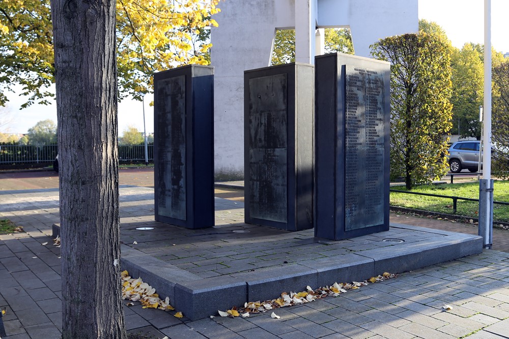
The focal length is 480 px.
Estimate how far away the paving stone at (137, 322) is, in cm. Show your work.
Edges: (125, 327), (149, 323)
Actual size ≈ 23.1 cm
Size in pixels = √((149 − 125)² + (327 − 323)²) = 24 px
Distance = focal length × actual size / size in pixels = 480 × 23.1 / 24 = 462.0 cm
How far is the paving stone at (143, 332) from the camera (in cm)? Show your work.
Edges: (127, 335), (164, 335)
Actual size ≈ 33.8 cm
Size in pixels = 164 − 127 = 37 px
Distance = focal length × actual size / size in pixels = 480 × 33.8 / 37 = 438.5 cm
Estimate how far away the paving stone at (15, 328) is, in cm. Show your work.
Edges: (5, 329), (25, 330)
Actual size ≈ 18.5 cm
Size in pixels = √((25 − 5)² + (330 − 329)²) = 20 px
Distance = focal length × actual size / size in pixels = 480 × 18.5 / 20 = 444.0 cm
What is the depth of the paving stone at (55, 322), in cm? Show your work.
Edges: (60, 311), (60, 331)
Actual size ≈ 19.0 cm
Size in pixels = 331 − 311 = 20 px
Distance = focal length × actual size / size in pixels = 480 × 19.0 / 20 = 456.0 cm
